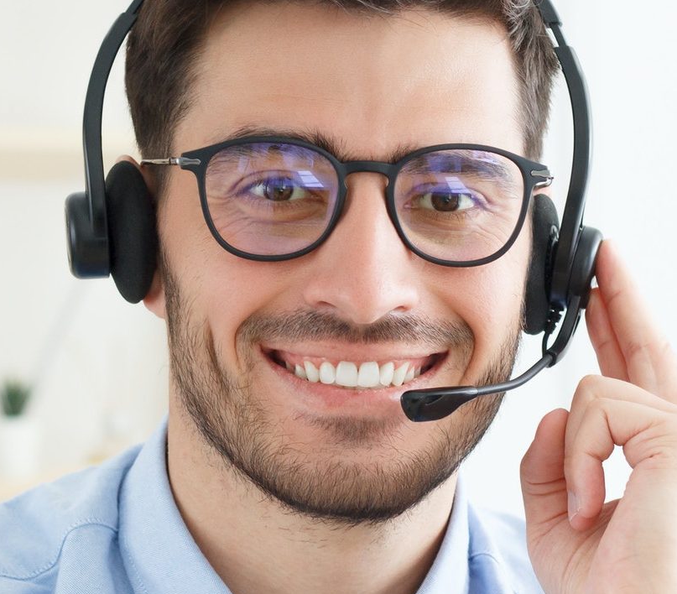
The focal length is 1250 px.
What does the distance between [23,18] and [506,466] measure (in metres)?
1.35

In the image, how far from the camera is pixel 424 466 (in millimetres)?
1242

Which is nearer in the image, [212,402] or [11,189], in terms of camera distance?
[212,402]

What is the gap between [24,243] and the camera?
2500mm

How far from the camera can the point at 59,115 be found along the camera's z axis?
252cm

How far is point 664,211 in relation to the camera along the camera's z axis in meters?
2.60

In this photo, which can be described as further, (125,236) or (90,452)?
(90,452)

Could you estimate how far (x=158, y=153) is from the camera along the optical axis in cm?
138

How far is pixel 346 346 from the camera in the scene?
3.94ft

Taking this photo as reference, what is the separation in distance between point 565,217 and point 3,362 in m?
1.50

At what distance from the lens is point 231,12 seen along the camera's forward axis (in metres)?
1.29

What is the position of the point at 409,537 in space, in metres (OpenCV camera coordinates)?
(0.07, 0.25, 1.29)

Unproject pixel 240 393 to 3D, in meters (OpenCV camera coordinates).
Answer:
(-0.10, 0.10, 1.24)

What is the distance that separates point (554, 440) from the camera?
130 centimetres

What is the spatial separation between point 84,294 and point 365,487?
141 centimetres

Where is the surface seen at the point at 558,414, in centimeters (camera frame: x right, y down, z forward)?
(23, 12, 130)

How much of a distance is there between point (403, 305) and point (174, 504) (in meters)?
0.31

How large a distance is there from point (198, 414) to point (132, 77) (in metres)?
0.42

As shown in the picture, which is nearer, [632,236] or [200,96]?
[200,96]

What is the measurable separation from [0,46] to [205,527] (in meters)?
1.55

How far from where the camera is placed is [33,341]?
2490 mm
